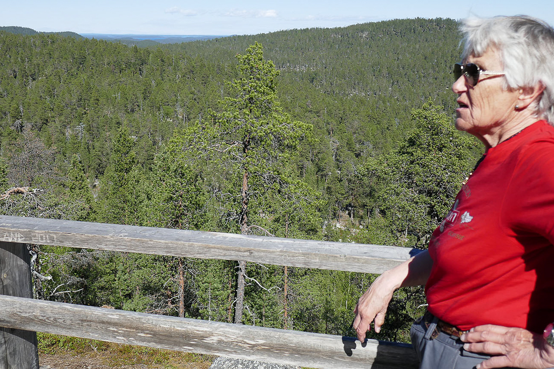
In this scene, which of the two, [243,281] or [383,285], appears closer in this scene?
[383,285]

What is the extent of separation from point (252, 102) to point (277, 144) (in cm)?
136

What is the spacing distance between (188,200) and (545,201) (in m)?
17.3

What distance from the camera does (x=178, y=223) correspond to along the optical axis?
1825cm

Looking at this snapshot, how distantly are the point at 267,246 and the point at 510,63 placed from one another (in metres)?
1.13

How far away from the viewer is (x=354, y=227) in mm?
64059

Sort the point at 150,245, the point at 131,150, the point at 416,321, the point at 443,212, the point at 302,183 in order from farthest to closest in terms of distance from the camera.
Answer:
the point at 131,150 → the point at 443,212 → the point at 302,183 → the point at 150,245 → the point at 416,321

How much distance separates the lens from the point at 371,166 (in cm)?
2616

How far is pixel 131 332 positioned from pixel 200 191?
17.7 m

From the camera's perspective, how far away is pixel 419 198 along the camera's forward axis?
1675cm

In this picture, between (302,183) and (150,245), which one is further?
(302,183)

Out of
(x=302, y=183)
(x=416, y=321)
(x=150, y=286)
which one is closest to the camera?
(x=416, y=321)

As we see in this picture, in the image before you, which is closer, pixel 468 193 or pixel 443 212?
pixel 468 193

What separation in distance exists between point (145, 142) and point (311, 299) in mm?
58097

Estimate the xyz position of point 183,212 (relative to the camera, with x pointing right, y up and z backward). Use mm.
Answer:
(-3641, -1072, -17917)

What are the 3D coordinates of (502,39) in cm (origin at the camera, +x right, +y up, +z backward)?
(68, 44, -136)

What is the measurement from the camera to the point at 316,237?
36.0m

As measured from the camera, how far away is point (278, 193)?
13.1 m

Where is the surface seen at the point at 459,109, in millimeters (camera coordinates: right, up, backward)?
(627, 257, -1552)

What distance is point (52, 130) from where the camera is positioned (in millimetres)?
80032

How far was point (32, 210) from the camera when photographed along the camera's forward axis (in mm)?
13030

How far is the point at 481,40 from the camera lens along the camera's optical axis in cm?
141

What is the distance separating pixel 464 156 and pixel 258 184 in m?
10.7
